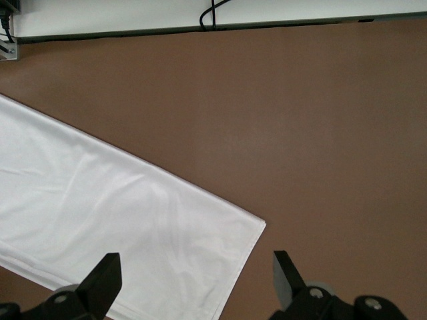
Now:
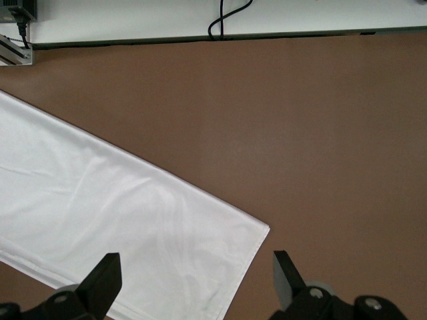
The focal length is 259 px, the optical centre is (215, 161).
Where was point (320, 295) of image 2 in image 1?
on the gripper
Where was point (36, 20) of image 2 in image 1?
[19, 12]
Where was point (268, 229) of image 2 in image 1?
[264, 225]
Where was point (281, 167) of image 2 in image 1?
[276, 161]
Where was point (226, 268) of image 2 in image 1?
[222, 264]
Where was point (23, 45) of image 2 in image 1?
[6, 39]
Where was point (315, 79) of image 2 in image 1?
[311, 70]
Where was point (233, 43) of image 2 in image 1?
[225, 33]
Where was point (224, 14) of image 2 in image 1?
[216, 3]
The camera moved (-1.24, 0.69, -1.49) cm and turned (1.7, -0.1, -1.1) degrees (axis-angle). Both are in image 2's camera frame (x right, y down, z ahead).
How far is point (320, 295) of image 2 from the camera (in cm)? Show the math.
In image 1: it moves with the camera, so can't triangulate
Depth ~ 10.1 cm
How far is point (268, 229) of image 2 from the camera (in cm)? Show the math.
In image 1: (264, 225)
Lens distortion: small
Corrected for the turn = (264, 225) rotated by (-1.7, 0.1, 1.1) degrees = (264, 234)
Disparity in y = 234 - 229 = 5 px, too small to triangulate
Depth ~ 61.0 cm
